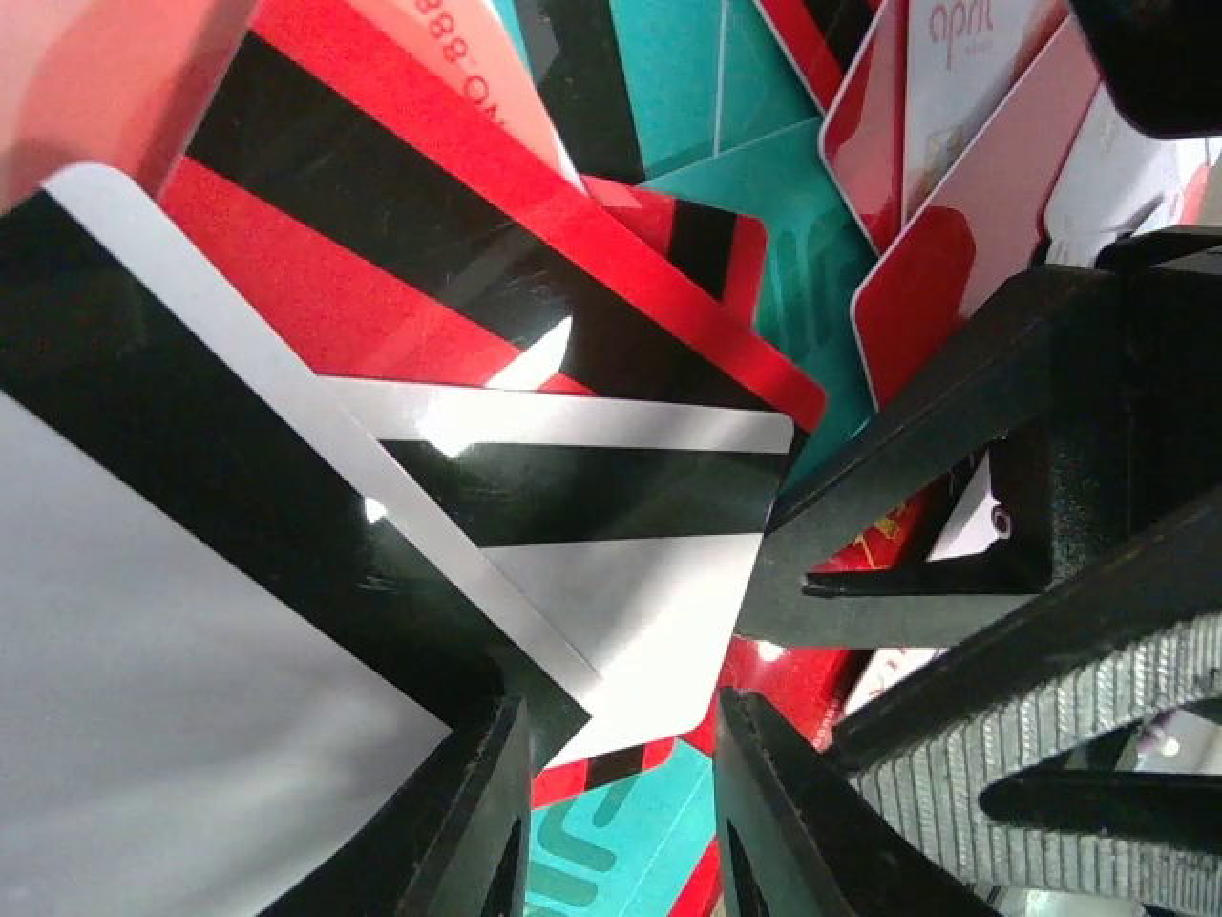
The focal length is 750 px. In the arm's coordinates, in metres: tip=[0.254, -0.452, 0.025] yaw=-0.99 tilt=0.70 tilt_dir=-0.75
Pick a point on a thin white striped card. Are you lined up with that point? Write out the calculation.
Thin white striped card: at (631, 575)
Where the gripper would land, going straight down: (581, 706)
Offset right in the picture ≈ 0.007 m
Offset up in the picture ≈ 0.018 m
Picture right, in the arm's axes = (cos(yaw), sin(yaw)) = (cos(-0.99), sin(-0.99)) = (0.549, -0.836)
Picture up, in the arm's axes = (-sin(yaw), cos(yaw)) = (0.836, 0.549)
Move = offset right × picture right + offset up × picture up = 0.007 × (0.549, -0.836) + 0.018 × (0.836, 0.549) = (0.019, 0.004) m
Target = tip + move = (0.254, -0.452) + (0.019, 0.004) = (0.273, -0.448) m
Length of the move = √(0.019² + 0.004²) = 0.019 m
Lined up (within 0.02 m)? 0.019 < 0.02, so yes
